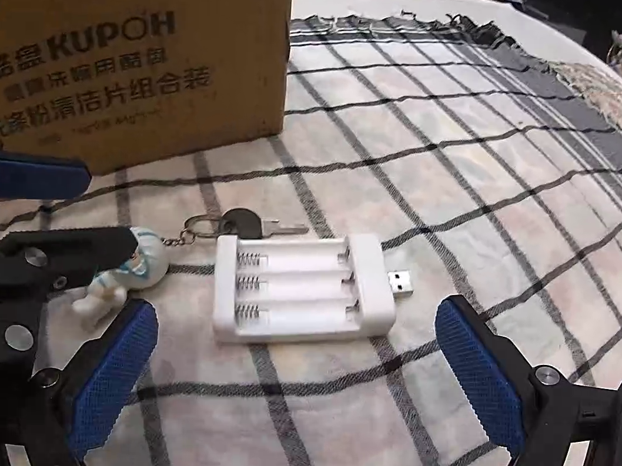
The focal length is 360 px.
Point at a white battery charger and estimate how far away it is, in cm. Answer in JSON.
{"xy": [305, 289], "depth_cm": 15.4}
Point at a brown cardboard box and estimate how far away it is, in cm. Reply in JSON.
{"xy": [96, 60], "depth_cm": 15.2}
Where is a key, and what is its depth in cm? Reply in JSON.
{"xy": [258, 227], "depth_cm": 17.9}
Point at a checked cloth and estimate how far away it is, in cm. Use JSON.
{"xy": [496, 160], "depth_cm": 23.9}
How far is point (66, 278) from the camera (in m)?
0.09
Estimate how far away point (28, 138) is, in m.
0.16
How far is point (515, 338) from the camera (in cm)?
14.4
